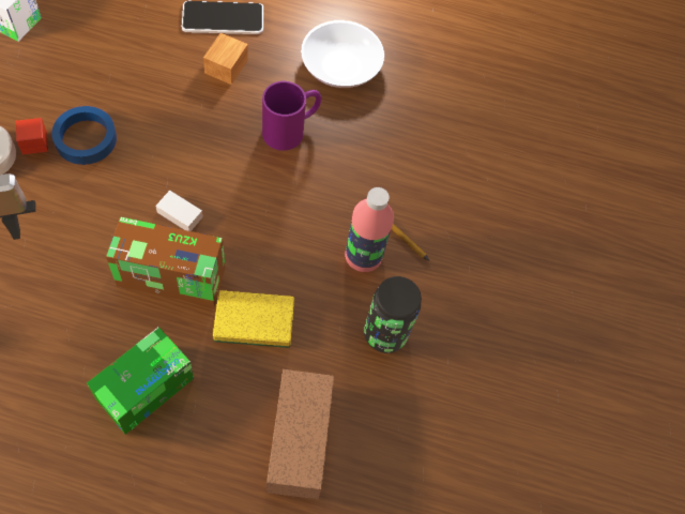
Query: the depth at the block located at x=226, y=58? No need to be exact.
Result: Its depth is about 1.4 m.
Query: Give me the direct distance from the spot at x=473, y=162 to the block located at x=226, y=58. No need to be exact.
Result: Around 0.5 m.
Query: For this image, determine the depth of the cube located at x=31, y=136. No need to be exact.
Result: About 1.3 m from the camera.
